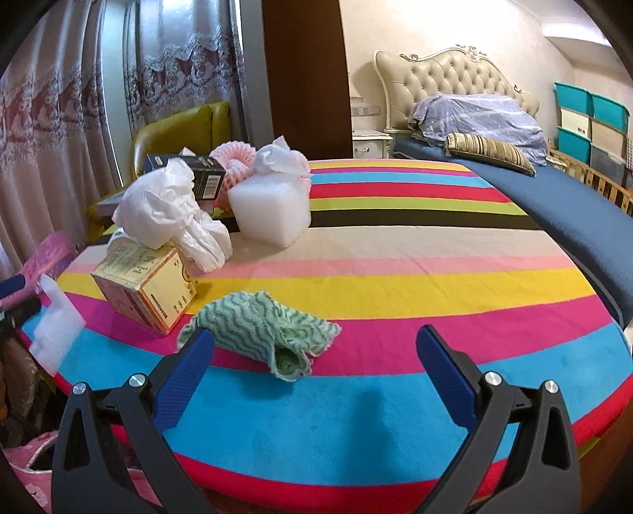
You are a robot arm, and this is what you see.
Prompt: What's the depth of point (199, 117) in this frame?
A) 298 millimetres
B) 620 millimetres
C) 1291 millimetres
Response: C

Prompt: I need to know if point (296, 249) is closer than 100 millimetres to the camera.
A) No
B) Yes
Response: A

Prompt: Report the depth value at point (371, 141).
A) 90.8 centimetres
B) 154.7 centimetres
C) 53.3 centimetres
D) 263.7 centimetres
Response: B

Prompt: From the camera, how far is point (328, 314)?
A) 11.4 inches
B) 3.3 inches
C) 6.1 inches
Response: C

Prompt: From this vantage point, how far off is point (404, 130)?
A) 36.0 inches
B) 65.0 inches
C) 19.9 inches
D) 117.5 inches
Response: B

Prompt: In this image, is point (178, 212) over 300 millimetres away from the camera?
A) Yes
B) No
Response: B

